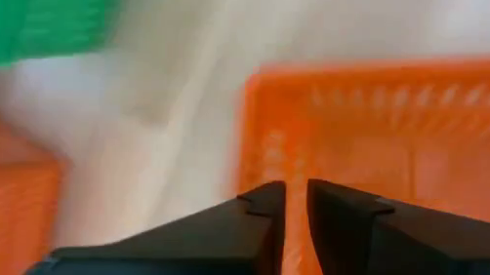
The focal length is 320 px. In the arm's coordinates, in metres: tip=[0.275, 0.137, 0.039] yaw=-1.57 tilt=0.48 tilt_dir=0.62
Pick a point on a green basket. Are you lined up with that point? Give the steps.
Green basket: at (31, 10)
Going straight down, the gripper lands at: (292, 198)
Error right in the picture ≈ -0.118 m
Error up in the picture ≈ 0.081 m
Picture right, in the arm's axes = (cos(yaw), sin(yaw)) = (cos(-1.57), sin(-1.57)) = (0.001, -1.000)
Picture up, in the arm's axes = (-sin(yaw), cos(yaw)) = (1.000, 0.001)
Move = error right × picture right + error up × picture up = -0.118 × (0.001, -1.000) + 0.081 × (1.000, 0.001) = (0.081, 0.118) m
New position = tip + move = (0.275, 0.137) + (0.081, 0.118) = (0.356, 0.255) m
Distance to move = √(0.081² + 0.118²) = 0.143 m
Lined up (within 0.02 m)? 0.143 ≥ 0.02, so no
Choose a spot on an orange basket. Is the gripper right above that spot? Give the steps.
Orange basket: at (439, 134)
Going straight down, the gripper lands at: (292, 198)
Error right in the picture ≈ 0.054 m
Error up in the picture ≈ 0.023 m
Picture right, in the arm's axes = (cos(yaw), sin(yaw)) = (cos(-1.57), sin(-1.57)) = (0.001, -1.000)
Picture up, in the arm's axes = (-sin(yaw), cos(yaw)) = (1.000, 0.001)
Move = error right × picture right + error up × picture up = 0.054 × (0.001, -1.000) + 0.023 × (1.000, 0.001) = (0.023, -0.054) m
New position = tip + move = (0.275, 0.137) + (0.023, -0.054) = (0.298, 0.083) m
Distance to move = √(0.023² + (-0.054)²) = 0.059 m
Lined up (within 0.02 m)? 0.059 ≥ 0.02, so no
